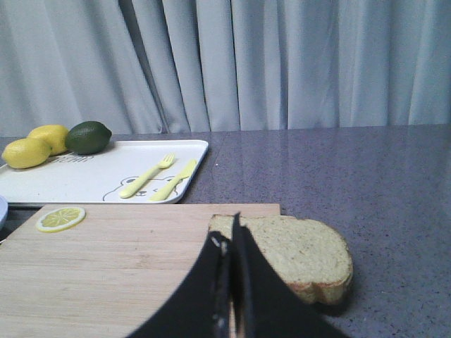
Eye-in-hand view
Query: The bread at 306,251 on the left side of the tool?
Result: No
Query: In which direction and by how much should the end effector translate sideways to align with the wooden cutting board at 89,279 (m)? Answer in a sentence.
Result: Compared with the fingertips, the wooden cutting board at 89,279 sits off to the side by 0.135 metres left.
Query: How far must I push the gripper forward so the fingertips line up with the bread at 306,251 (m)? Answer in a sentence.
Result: Ignoring sideways offset, the bread at 306,251 is ahead of the fingertips along the approach axis by 0.181 metres.
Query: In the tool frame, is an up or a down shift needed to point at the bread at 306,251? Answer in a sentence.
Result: In the gripper's own frame, the vertical direction toward the bread at 306,251 is down.
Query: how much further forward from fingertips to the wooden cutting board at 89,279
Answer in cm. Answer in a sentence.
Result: Measured along the approach axis, the fingertips are short of the wooden cutting board at 89,279 by 18.0 centimetres.
